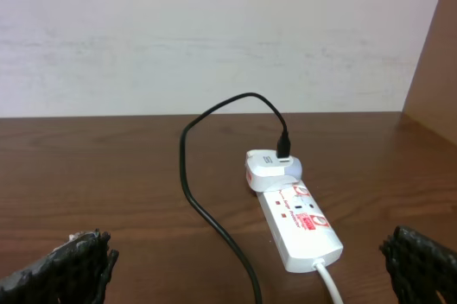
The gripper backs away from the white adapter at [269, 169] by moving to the left.
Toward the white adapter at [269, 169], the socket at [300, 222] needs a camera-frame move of 31 mm left, 57 mm up and 35 mm forward.
